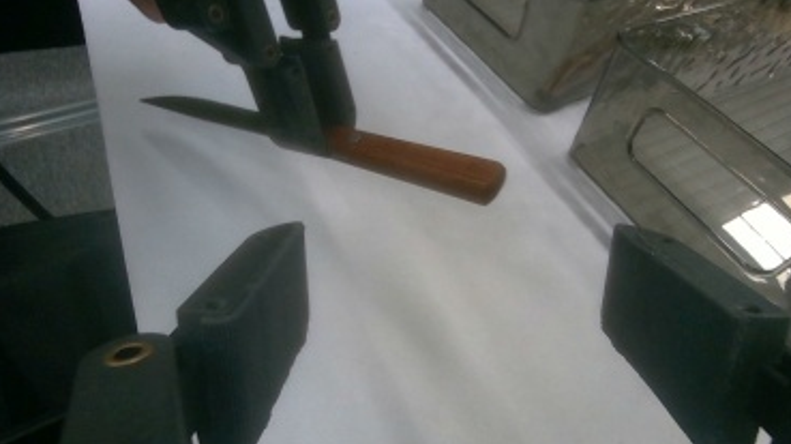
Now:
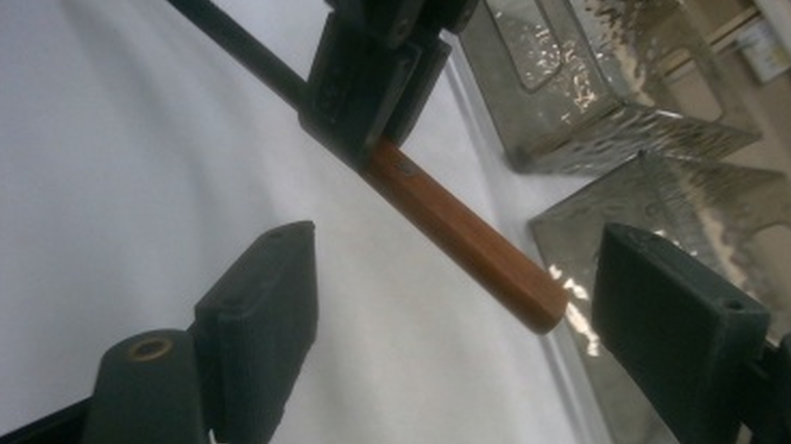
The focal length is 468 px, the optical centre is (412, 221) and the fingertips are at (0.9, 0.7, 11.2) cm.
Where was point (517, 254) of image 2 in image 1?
[452, 154]
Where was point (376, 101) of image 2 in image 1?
[292, 103]
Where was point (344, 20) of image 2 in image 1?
[246, 67]
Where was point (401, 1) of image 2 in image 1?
[251, 36]
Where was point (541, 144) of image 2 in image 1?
[551, 78]
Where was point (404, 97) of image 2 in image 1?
[318, 92]
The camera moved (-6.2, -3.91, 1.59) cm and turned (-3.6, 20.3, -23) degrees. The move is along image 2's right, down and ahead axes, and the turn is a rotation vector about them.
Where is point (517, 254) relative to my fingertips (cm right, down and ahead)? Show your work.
Same point in image 1: (452, 154)
Lens distortion: small
Without the rotation = (452, 154) rotated by (3.6, -20.3, 23) degrees = (318, 110)
Parallax in x = 318 - 517 = -199 px
Pixels from centre = 318 - 412 = -94 px
Depth = (focal length * move right - pixels from centre * move ahead) / parallax = (468 * (-6.2) - (-94) * 1.59) / (-199) = (-2901.6 - (-149.46)) / (-199) = -2752.14 / (-199) = 13.8 cm
Right of the camera = (x - centre x) * depth / focal length = (517 - 412) * 13.8 / 468 = 3.1 cm
Down from the camera = (y - centre y) * depth / focal length = (254 - 221) * 13.8 / 468 = 1.0 cm
From the fingertips = (right, down, depth) - fingertips = (3.1, 1.0, 13.8) - (0.9, 0.7, 11.2) = (2.2, 0.3, 2.6) cm
If I closed now, would that point be between the fingertips? no
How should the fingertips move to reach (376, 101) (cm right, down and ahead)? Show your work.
Same point in image 1: (292, 103)
Lens distortion: small
Without the rotation = (292, 103) rotated by (3.6, -20.3, 23) degrees = (166, -30)
Parallax in x = 166 - 376 = -210 px
Pixels from centre = 166 - 412 = -246 px
Depth = (focal length * move right - pixels from centre * move ahead) / parallax = (468 * (-6.2) - (-246) * 1.59) / (-210) = (-2901.6 - (-391.14)) / (-210) = -2510.46 / (-210) = 12.0 cm
Right of the camera = (x - centre x) * depth / focal length = (376 - 412) * 12.0 / 468 = -0.9 cm
Down from the camera = (y - centre y) * depth / focal length = (101 - 221) * 12.0 / 468 = -3.1 cm
From the fingertips = (right, down, depth) - fingertips = (-0.9, -3.1, 12.0) - (0.9, 0.7, 11.2) = (-1.8, -3.8, 0.8) cm
If I closed now, would that point be between the fingertips? no
